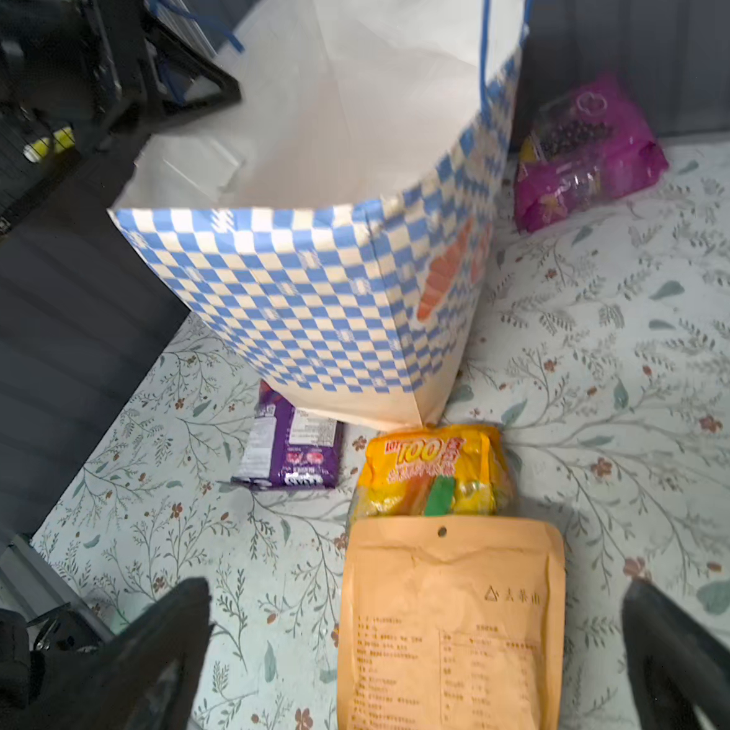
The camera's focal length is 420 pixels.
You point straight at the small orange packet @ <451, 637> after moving 1.1 in to the right and 7.7 in down.
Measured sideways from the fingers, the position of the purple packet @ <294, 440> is 5.0 in to the left.
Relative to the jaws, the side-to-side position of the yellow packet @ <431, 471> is 0.7 in to the right.
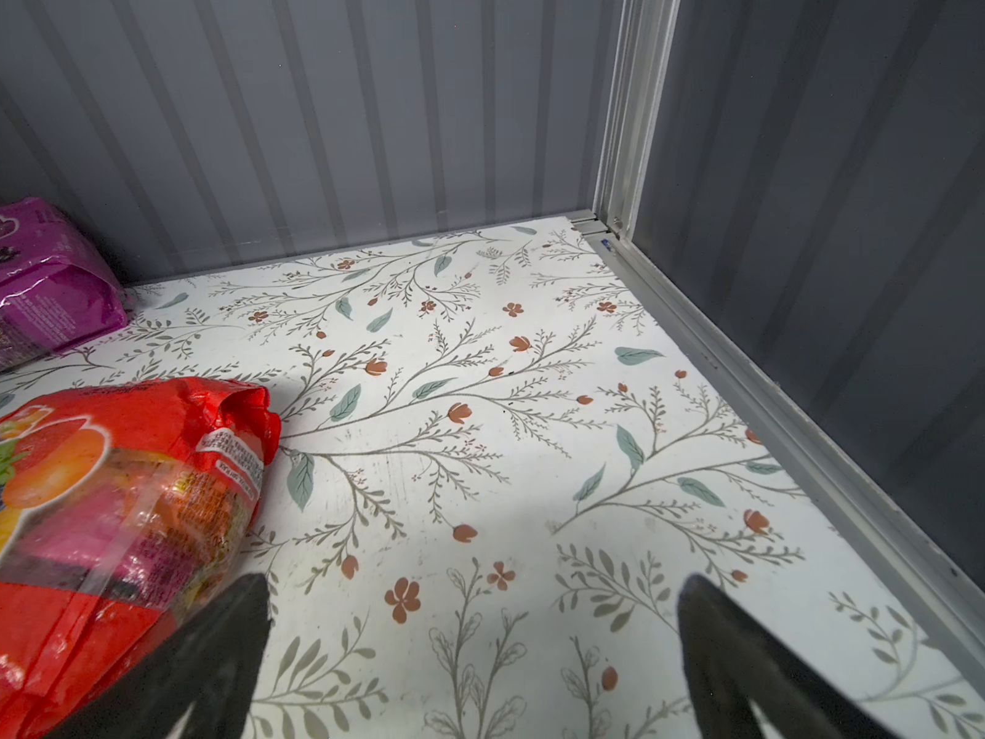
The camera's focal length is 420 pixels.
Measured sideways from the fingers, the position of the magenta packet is 12.7 in to the left.
